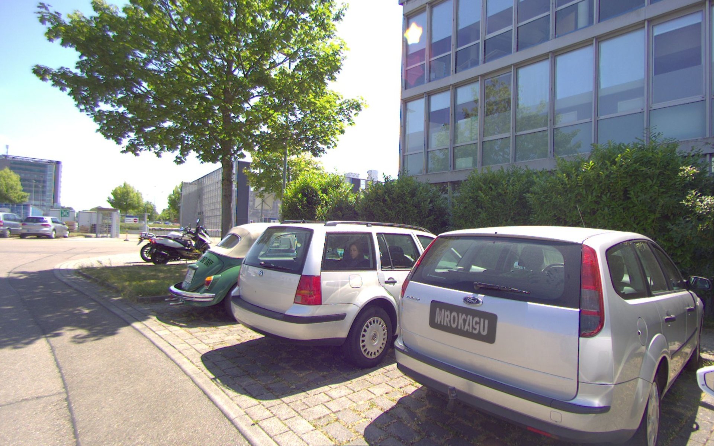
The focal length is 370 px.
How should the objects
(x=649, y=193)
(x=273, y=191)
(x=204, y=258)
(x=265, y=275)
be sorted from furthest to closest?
1. (x=273, y=191)
2. (x=649, y=193)
3. (x=204, y=258)
4. (x=265, y=275)

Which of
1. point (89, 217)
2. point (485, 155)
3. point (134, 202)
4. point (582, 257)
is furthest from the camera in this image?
point (134, 202)

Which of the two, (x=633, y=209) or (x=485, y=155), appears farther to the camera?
(x=485, y=155)

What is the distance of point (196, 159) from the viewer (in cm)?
962

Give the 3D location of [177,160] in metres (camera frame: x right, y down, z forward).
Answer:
(-5.79, -1.98, 11.60)

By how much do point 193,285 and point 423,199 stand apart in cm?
680

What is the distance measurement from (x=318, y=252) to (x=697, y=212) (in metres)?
5.69

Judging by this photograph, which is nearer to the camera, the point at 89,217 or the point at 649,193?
the point at 649,193

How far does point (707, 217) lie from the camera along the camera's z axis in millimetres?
5327

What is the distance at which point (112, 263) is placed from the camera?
11232 mm

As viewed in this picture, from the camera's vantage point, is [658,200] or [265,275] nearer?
[265,275]

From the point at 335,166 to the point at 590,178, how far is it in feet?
30.2

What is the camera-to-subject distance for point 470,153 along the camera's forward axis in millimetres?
13683

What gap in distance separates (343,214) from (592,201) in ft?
24.2

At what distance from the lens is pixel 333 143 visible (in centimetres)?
1124

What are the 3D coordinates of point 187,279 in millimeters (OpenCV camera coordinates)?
(-2606, 786, 5547)

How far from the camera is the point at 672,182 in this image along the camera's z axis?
20.6 ft

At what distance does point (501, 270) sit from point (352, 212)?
33.2 ft

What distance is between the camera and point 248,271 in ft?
13.1

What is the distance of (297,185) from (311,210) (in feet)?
4.51

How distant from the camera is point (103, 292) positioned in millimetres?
7033

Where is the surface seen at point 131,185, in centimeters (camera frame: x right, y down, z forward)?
(-4754, -802, 7634)

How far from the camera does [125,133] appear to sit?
30.3 ft
